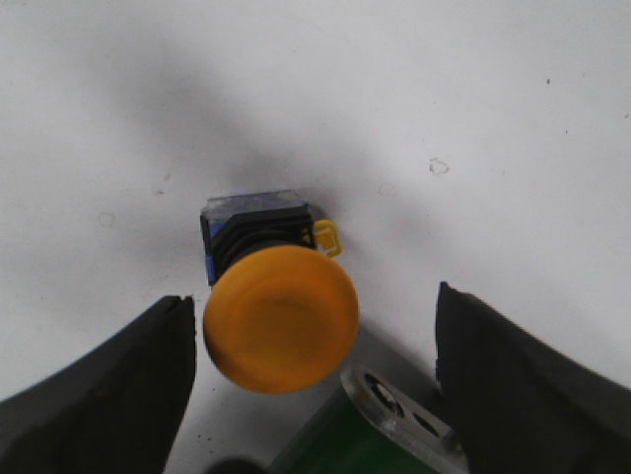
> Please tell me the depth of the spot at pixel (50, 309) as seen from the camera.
It's roughly 17.7 cm from the lens.
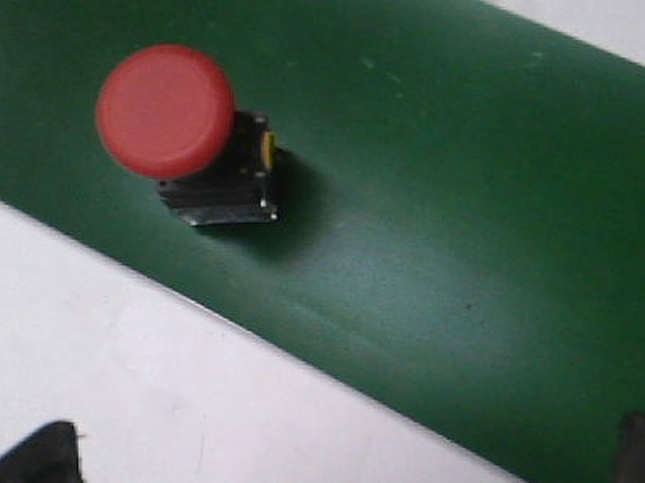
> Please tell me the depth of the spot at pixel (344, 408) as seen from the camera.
It's roughly 33.2 cm from the lens.
